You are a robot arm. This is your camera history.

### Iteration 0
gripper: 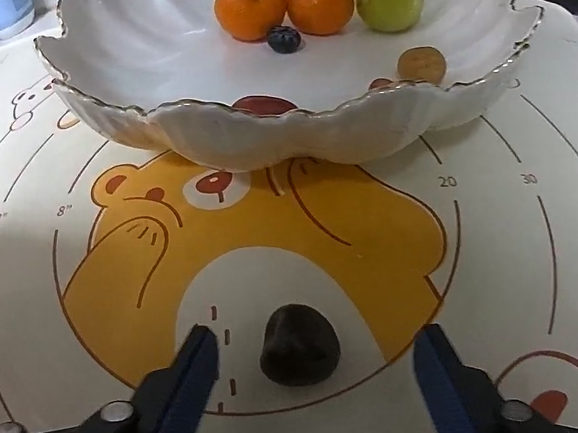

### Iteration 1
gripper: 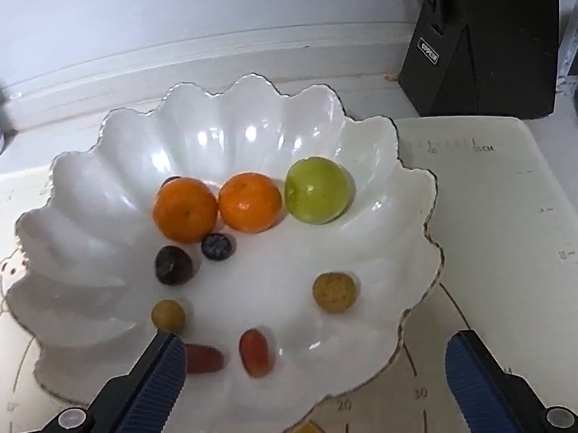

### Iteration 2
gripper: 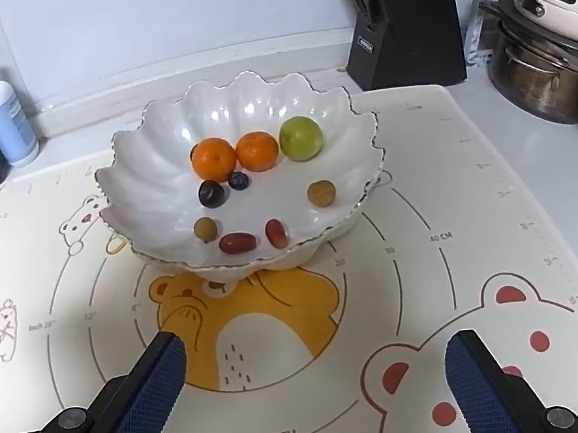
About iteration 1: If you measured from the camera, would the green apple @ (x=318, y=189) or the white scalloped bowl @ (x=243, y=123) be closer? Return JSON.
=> {"value": "green apple"}
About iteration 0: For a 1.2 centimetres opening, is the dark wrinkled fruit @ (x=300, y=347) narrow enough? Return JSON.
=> {"value": false}
